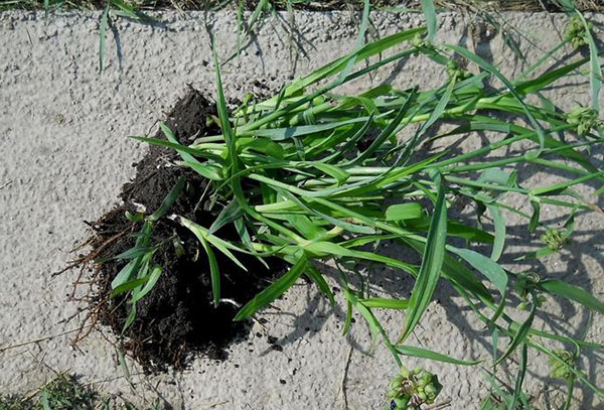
1. Is the grass-like leaf at (x=428, y=263) located more distant from the camera compared to the dark soil at (x=183, y=274)?
No
2. Camera-to-pixel (x=466, y=25) range?
About 105.5 centimetres
3. how far is the dark soil at (x=183, y=274) from the grass-like leaf at (x=428, y=263) in real life
About 30.6 centimetres
4. Guess how far pixel (x=321, y=26) is from the lens.
About 105.2 centimetres
5. In this image, is pixel (x=174, y=285) over 200 centimetres away from the camera?
No
6. What's the depth to pixel (x=169, y=321)?
About 99.6 centimetres
